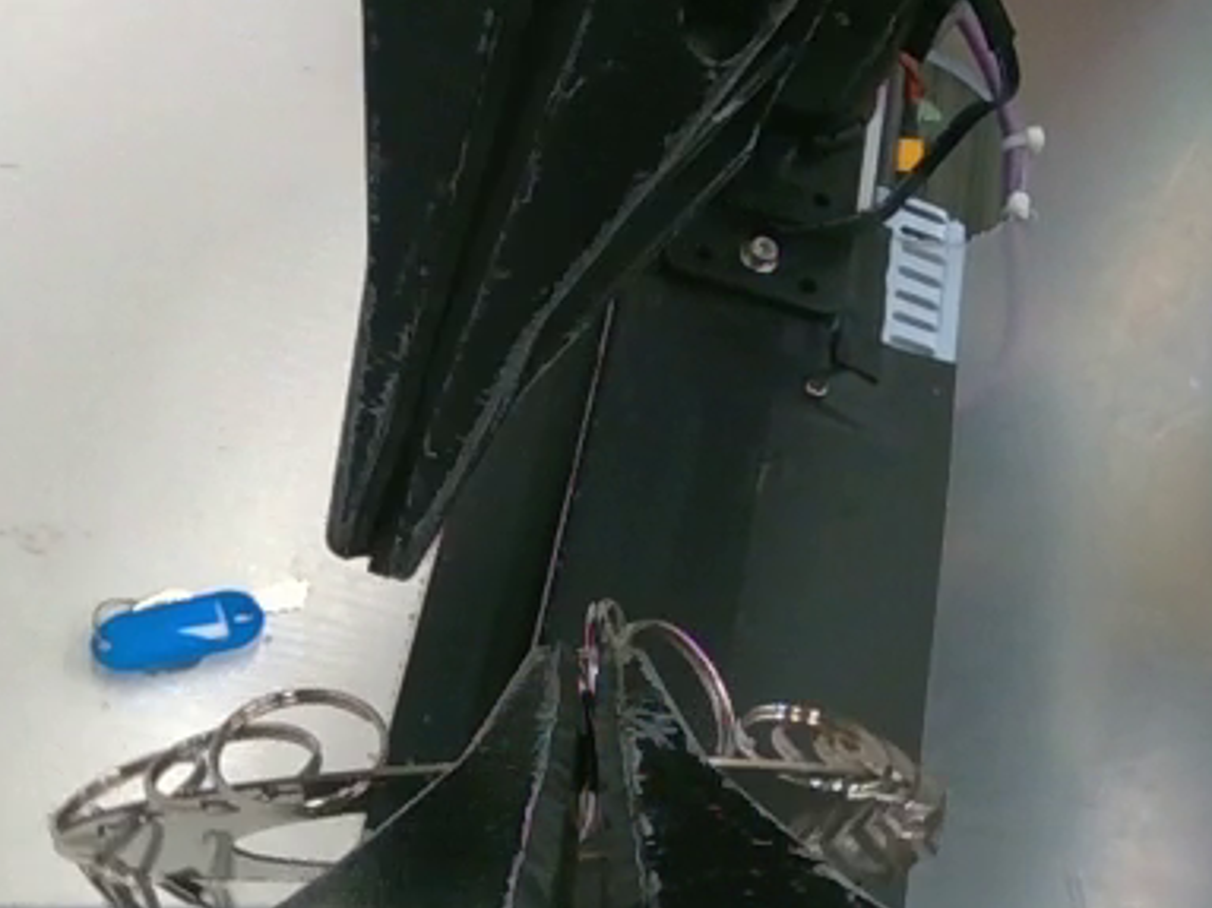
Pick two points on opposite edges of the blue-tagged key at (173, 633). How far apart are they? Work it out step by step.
True span ≈ 4.7 cm
Endpoints: (91, 643), (264, 622)
Span in the image = sqrt((264 - 91)^2 + (643 - 622)^2) = 174 px
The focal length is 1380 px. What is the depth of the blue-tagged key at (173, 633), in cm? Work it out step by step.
Distance from the camera = focal length * true span / span in the image = 1380 * 4.7 / 174 = 37.3 cm
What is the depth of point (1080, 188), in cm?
55.7
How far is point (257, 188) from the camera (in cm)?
46.1
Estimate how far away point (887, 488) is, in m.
0.47
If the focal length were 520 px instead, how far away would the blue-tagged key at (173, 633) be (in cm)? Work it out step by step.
Distance from the camera = focal length * true span / span in the image = 520 * 4.7 / 174 = 14.0 cm
